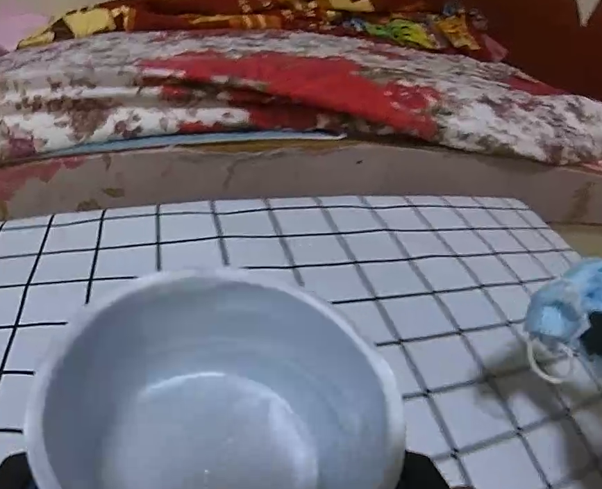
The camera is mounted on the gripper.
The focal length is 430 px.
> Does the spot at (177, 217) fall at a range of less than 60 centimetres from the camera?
yes
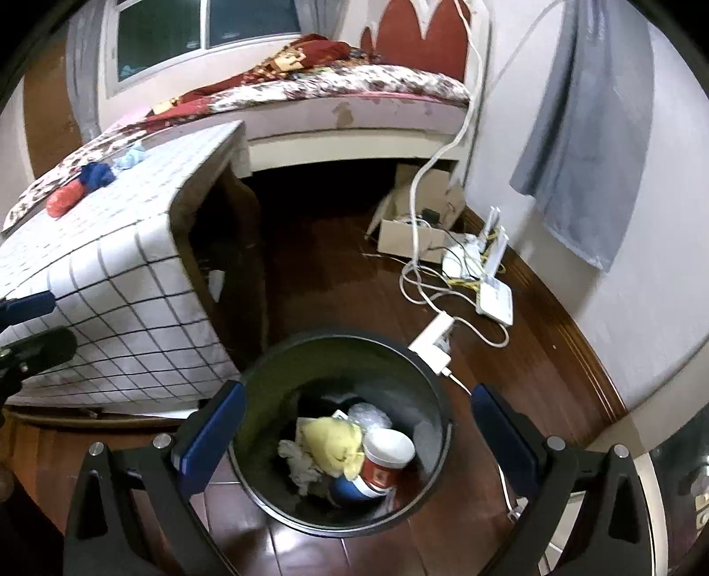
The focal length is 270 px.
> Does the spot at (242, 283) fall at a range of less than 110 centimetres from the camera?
yes
